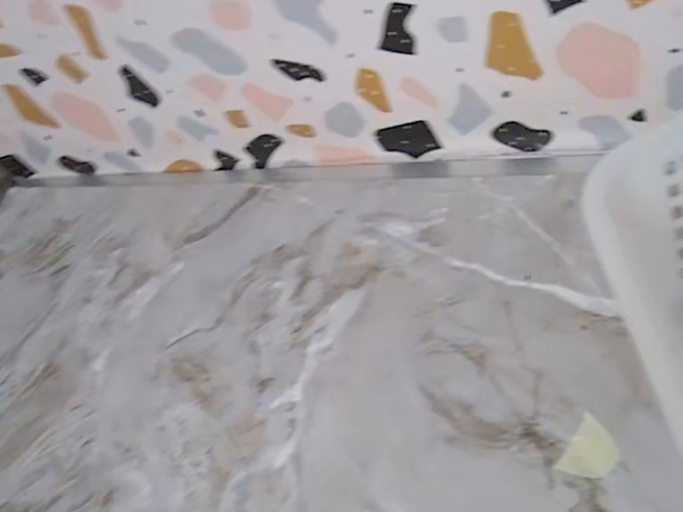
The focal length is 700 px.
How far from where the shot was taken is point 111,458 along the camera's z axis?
1.797ft

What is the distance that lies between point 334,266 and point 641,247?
25.8cm

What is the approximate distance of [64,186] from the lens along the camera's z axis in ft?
2.643

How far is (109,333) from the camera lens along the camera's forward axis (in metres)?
0.635

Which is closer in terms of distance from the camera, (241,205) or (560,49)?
(560,49)

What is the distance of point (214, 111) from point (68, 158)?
0.228 m

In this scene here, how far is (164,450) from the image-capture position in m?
0.528

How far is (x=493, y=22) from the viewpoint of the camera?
0.502m

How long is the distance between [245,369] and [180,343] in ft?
0.249

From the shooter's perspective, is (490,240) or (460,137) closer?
(490,240)

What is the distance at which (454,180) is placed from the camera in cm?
56.5

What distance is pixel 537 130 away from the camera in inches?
21.81

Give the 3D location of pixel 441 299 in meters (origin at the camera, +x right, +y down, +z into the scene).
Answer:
(0.074, 0.031, 0.499)

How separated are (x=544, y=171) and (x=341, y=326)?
19.2cm

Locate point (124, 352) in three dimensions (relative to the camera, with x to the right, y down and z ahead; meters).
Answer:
(-0.178, 0.081, 0.612)

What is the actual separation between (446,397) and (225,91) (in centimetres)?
34.0

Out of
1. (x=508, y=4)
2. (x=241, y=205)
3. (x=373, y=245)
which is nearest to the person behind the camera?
(x=508, y=4)

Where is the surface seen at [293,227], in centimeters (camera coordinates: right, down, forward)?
(-3.6, -1.8, 61.4)

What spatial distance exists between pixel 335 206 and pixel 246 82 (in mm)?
123

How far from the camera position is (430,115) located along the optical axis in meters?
0.588

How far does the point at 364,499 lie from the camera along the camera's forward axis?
0.431 m

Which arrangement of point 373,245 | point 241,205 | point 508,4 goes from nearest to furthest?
1. point 508,4
2. point 373,245
3. point 241,205

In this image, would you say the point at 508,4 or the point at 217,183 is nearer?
the point at 508,4
